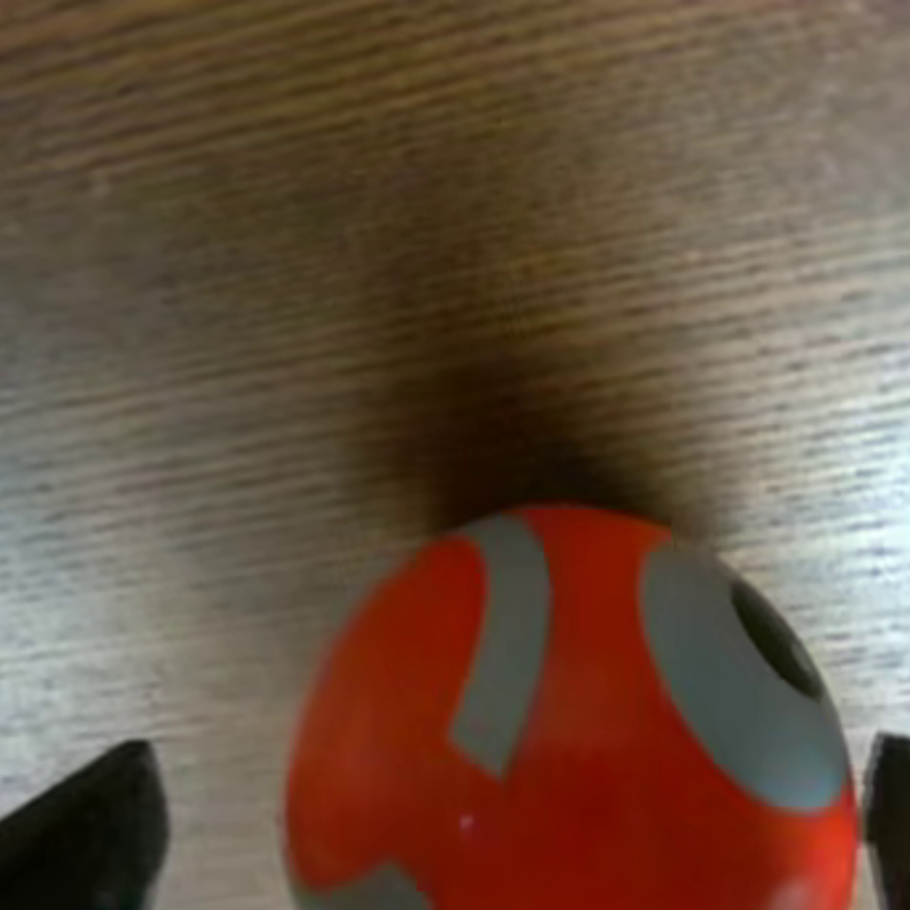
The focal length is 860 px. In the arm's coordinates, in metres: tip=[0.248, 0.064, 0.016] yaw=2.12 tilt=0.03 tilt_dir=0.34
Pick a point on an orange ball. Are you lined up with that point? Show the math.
Orange ball: at (574, 786)
Going straight down, the gripper lands at: (495, 631)
Gap right in the picture ≈ 0.007 m
Gap up in the picture ≈ 0.024 m, ignoring height (the point only appears below the landing spot because of the viewpoint)
Picture right, in the arm's axes = (cos(yaw), sin(yaw)) = (cos(2.12), sin(2.12)) = (-0.522, 0.853)
Picture up, in the arm's axes = (-sin(yaw), cos(yaw)) = (-0.853, -0.522)
Move = gap right × picture right + gap up × picture up = 0.007 × (-0.522, 0.853) + 0.024 × (-0.853, -0.522) = (-0.024, -0.007) m
Target = tip + move = (0.248, 0.064) + (-0.024, -0.007) = (0.224, 0.057) m
Distance to move = √((-0.024)² + (-0.007)²) = 0.025 m
Lined up (within 0.02 m)? 0.025 ≥ 0.02, so no
